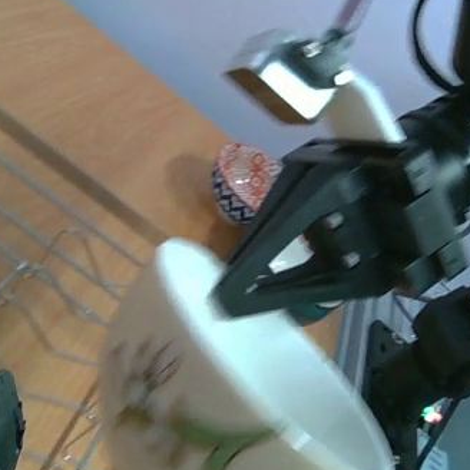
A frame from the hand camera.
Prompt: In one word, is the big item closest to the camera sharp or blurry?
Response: blurry

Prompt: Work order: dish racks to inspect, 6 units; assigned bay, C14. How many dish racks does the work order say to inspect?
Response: 6 units

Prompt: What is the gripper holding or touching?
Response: a white floral bowl

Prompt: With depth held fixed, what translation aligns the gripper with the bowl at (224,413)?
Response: 1.6 centimetres to the left and 4.8 centimetres down

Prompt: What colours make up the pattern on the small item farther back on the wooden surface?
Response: red, blue and white

